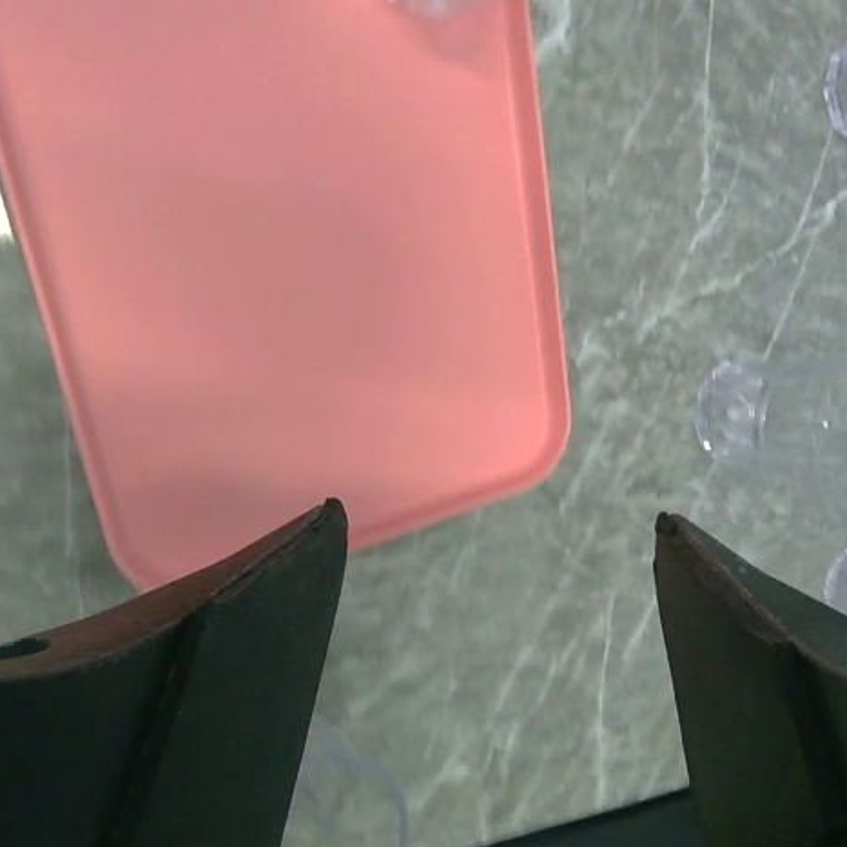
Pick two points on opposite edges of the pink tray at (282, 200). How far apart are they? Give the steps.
Actual span: about 21.9 cm
Edges: (38, 295), (550, 242)
Apparent span = sqrt((550 - 38)^2 + (295 - 242)^2) = 515 px
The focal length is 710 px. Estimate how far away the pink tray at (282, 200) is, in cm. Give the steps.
Depth = focal length * actual span / apparent span = 710 * 21.9 / 515 = 30.2 cm
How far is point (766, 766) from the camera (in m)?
0.08
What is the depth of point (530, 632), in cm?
40.1
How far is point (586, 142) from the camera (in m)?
0.38
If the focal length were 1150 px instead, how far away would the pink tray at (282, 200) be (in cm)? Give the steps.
Depth = focal length * actual span / apparent span = 1150 * 21.9 / 515 = 48.9 cm
